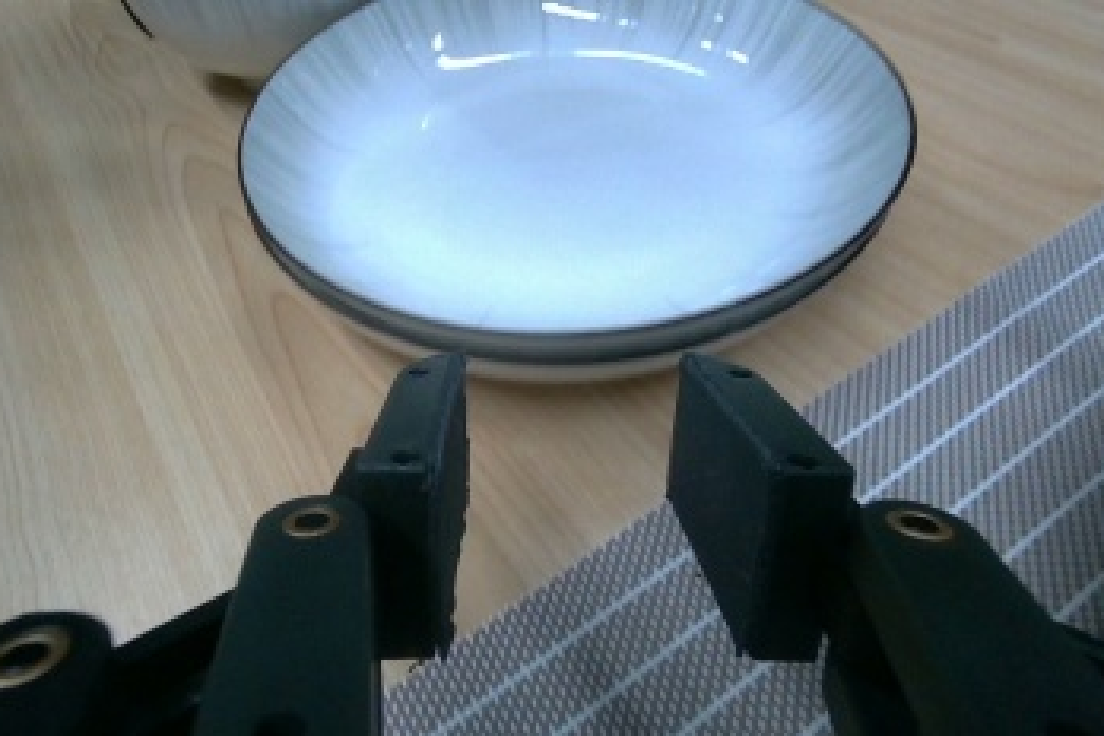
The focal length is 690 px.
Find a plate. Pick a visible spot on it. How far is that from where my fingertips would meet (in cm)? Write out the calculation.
Where the fingertips would meet: at (557, 419), depth ≈ 11.2 cm
Plate: at (563, 182), depth ≈ 21.5 cm
Ahead = object depth - fingertip depth = 21.5 - 11.2 = 10.3 cm
Right of the fingertips ≈ 1.0 cm
Down from the fingertips ≈ -6.8 cm
Distance = √(ahead² + right² + down²) = √(10.3² + 1.0² + (-6.8)²) = 12.4 cm
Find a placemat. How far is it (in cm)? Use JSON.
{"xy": [981, 423], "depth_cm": 16.2}
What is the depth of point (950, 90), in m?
0.246
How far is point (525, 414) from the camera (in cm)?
17.3
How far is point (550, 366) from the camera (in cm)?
14.4
